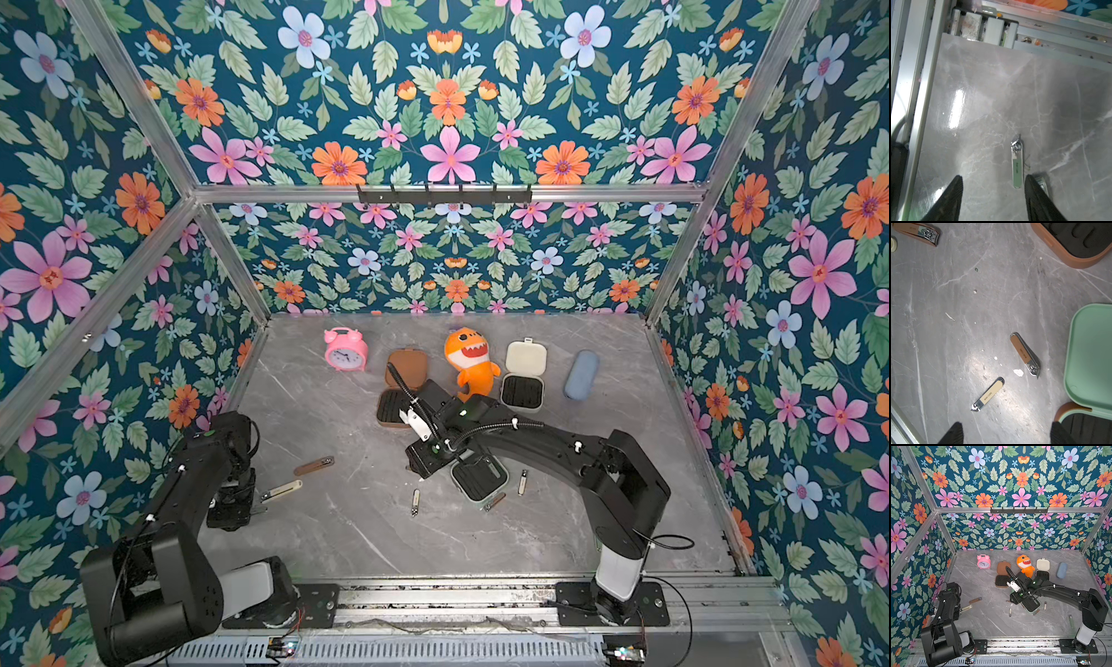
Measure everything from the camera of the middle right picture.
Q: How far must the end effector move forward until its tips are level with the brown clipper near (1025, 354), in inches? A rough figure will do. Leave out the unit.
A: 4
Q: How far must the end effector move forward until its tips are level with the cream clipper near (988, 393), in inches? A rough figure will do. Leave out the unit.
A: 4
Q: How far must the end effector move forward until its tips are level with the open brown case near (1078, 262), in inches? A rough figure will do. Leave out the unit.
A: 5
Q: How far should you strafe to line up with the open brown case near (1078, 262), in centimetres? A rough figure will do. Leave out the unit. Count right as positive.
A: +8
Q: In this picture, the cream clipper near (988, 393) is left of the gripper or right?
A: left
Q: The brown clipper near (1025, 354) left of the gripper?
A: no
